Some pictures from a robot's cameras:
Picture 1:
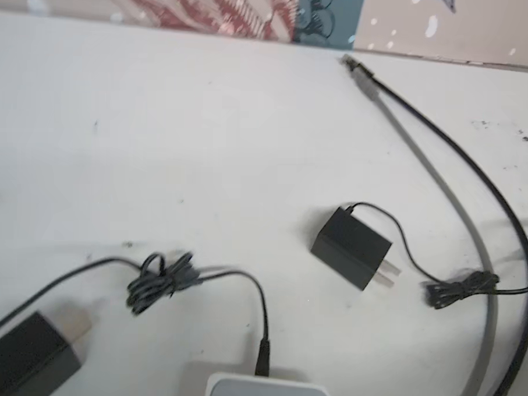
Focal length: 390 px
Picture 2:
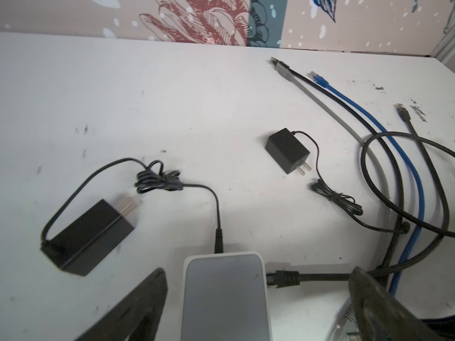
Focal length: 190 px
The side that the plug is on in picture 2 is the left.
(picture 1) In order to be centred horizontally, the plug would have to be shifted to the left.
